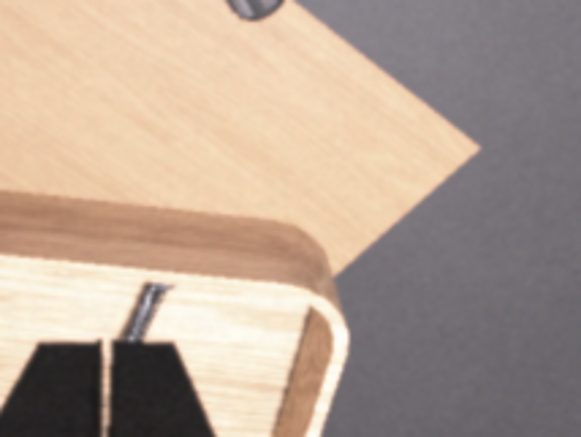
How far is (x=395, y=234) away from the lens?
1.580 ft

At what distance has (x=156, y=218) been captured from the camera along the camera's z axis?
44.8 centimetres

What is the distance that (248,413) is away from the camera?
537 millimetres

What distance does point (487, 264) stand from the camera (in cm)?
49.9

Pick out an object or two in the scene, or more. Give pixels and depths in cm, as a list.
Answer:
- bolt (147, 310): 47.2 cm
- tray (223, 337): 50.4 cm

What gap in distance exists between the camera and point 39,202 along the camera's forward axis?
1.437 ft

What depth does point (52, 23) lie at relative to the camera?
395 mm
